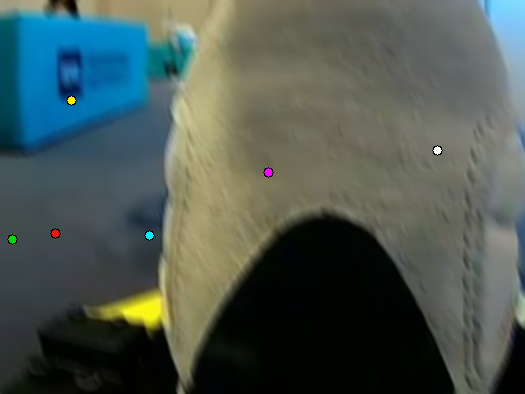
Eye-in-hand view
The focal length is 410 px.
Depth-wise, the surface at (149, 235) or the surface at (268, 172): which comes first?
The surface at (268, 172)
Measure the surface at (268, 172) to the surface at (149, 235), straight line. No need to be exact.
19 cm
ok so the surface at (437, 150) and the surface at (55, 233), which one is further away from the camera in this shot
The surface at (55, 233)
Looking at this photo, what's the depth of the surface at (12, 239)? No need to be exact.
21 cm
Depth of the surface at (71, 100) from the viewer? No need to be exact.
46 cm
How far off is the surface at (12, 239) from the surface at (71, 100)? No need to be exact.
30 cm
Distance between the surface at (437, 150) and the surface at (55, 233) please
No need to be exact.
23 cm
